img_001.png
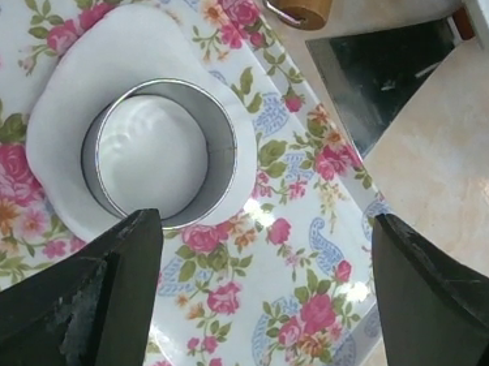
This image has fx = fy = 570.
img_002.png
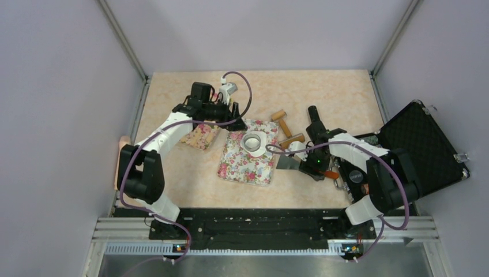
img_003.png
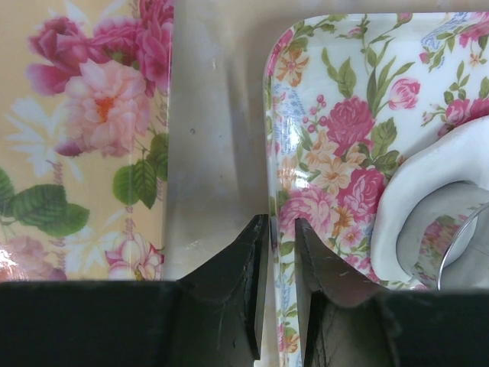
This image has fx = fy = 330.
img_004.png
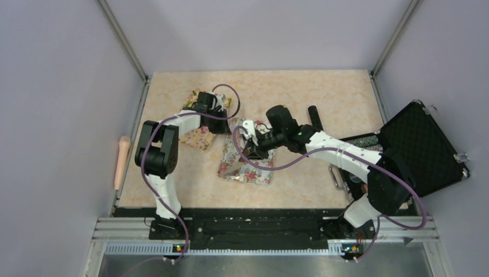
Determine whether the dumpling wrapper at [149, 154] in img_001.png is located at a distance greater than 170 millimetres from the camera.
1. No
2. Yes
2. Yes
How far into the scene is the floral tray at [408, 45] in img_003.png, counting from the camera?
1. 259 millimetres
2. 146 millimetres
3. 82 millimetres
2. 146 millimetres
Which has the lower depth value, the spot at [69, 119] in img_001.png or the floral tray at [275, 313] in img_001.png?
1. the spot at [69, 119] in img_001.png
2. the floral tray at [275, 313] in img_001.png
1. the spot at [69, 119] in img_001.png
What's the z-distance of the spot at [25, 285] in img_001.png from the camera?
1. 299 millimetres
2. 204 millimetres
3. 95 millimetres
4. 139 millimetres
3. 95 millimetres
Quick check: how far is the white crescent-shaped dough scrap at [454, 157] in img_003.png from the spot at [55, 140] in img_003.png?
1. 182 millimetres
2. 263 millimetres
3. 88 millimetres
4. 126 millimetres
1. 182 millimetres
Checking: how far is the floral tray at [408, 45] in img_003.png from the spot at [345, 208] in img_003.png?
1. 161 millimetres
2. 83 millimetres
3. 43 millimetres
2. 83 millimetres
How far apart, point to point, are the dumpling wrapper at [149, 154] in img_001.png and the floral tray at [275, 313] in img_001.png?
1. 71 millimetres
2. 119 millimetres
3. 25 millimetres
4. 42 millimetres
2. 119 millimetres
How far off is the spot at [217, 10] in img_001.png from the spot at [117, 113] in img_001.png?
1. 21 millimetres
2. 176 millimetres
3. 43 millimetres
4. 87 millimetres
4. 87 millimetres
